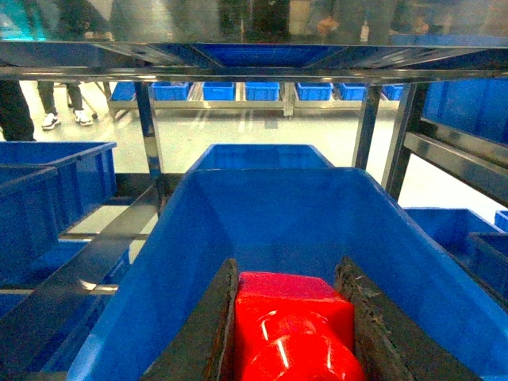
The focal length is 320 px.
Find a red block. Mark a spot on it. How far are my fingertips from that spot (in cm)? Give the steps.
Where the fingertips would meet: pixel (286, 270), depth ~ 10.1 cm
Red block: pixel (294, 318), depth ~ 7.5 cm
Forward = object depth - fingertip depth = 7.5 - 10.1 = -2.6 cm
Right of the fingertips ~ 0.0 cm
Down from the fingertips ~ 0.6 cm
Total distance = sqrt(forward**2 + right**2 + down**2) = sqrt((-2.6)**2 + 0.0**2 + 0.6**2) = 2.7 cm
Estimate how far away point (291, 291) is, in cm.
8.4
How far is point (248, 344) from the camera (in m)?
0.075
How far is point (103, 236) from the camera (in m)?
0.648
